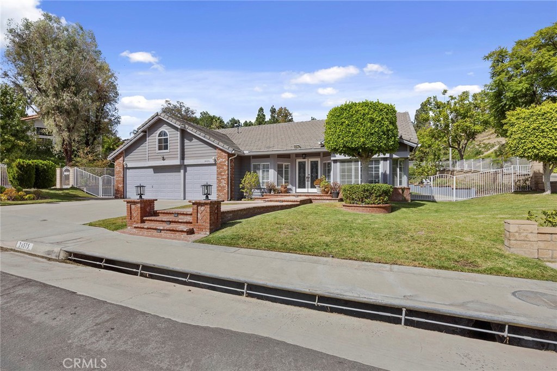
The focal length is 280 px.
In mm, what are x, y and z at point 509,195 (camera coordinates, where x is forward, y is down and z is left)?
(15750, 576, -12861)

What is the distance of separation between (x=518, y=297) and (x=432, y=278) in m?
1.19

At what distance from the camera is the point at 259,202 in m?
15.1

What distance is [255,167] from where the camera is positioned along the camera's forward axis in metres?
18.9

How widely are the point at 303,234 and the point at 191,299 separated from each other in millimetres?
4245

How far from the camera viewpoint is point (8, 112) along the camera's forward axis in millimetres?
17203

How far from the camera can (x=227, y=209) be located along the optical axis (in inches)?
414

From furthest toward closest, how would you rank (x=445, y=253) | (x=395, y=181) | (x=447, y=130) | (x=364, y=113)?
(x=447, y=130) → (x=395, y=181) → (x=364, y=113) → (x=445, y=253)

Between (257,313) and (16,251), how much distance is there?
7.54 m

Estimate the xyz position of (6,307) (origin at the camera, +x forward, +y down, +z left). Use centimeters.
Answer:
(412, 178, 396)

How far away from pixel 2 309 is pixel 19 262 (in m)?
3.18

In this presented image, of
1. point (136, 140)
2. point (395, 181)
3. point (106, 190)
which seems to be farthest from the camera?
point (106, 190)

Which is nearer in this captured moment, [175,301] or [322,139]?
[175,301]

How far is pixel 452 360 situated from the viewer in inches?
117

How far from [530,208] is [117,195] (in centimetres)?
2377

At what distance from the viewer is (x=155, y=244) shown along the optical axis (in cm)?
782

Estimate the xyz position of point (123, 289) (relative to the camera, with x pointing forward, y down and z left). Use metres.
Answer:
(4.92, 1.81, 2.69)

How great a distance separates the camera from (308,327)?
12.0ft

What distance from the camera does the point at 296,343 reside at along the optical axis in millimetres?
3262

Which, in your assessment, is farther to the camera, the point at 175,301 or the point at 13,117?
the point at 13,117

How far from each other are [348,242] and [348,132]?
710 centimetres

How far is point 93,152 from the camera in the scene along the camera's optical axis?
31906 millimetres

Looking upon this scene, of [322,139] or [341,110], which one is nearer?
[341,110]
